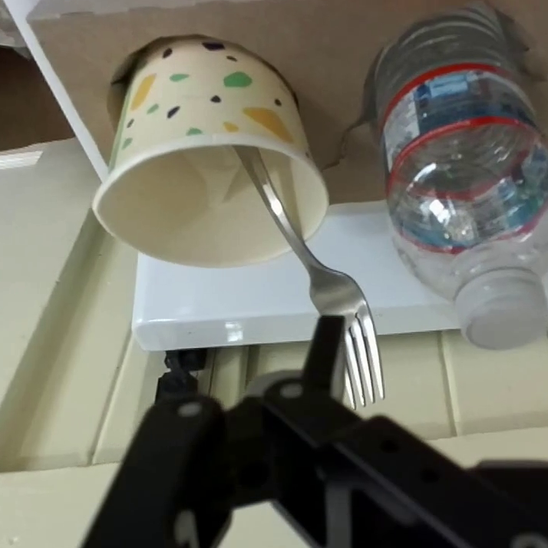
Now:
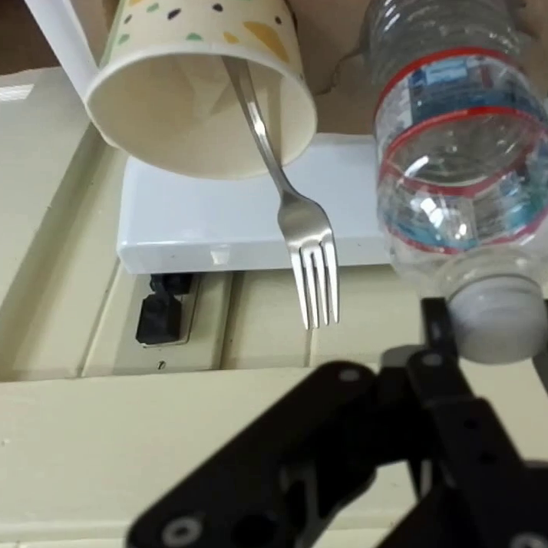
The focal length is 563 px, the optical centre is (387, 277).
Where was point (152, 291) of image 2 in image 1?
[167, 369]
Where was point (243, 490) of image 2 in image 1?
on the gripper
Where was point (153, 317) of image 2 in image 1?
[170, 396]
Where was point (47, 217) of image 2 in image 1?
[54, 292]
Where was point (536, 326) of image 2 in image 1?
moved
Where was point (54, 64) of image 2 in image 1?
[64, 137]
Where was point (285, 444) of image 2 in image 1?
on the gripper
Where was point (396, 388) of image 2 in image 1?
on the gripper
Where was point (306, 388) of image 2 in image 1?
on the gripper
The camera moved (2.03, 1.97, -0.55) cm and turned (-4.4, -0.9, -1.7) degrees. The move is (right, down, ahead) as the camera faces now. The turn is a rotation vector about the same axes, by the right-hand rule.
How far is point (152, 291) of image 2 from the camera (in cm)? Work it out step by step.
Match in image 1: (167, 369)
Lens distortion: small
With the camera's turn undone = (167, 369) rotated by (4.4, 0.9, 1.7) degrees = (177, 318)
Disparity in y = 318 - 291 = 27 px
Pixels from centre = 318 - 277 = 41 px
Depth = (focal length × move down - pixels from centre × move ahead) / disparity = (563 × 1.97 - 41 × (-0.55)) / 27 = (1109.11 - (-22.55)) / 27 = 1131.66 / 27 = 41.9 cm
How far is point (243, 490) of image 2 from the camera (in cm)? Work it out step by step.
Match in image 1: it moves with the camera, so can't triangulate
Depth ≈ 8.7 cm
